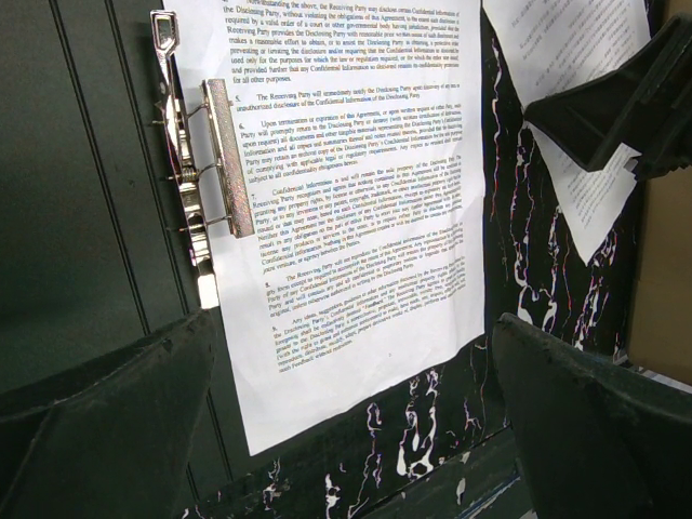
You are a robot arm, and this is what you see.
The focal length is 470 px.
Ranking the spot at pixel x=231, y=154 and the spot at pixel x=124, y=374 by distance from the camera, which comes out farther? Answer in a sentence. The spot at pixel x=231, y=154 is deeper.
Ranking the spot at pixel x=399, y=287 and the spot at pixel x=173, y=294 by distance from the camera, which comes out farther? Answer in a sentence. The spot at pixel x=399, y=287 is deeper.
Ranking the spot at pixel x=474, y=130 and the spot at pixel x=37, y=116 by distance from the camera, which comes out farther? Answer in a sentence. The spot at pixel x=474, y=130 is deeper.
